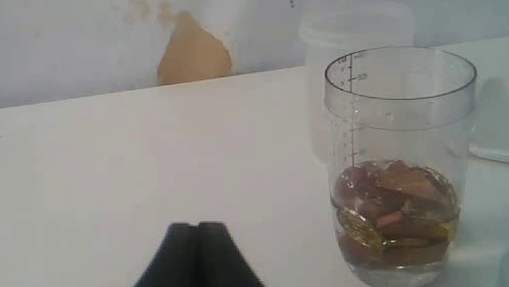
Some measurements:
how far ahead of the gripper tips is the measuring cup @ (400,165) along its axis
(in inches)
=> The measuring cup @ (400,165): 6.4 in.
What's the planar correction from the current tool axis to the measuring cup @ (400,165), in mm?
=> Shift 121 mm to the right and 57 mm down.
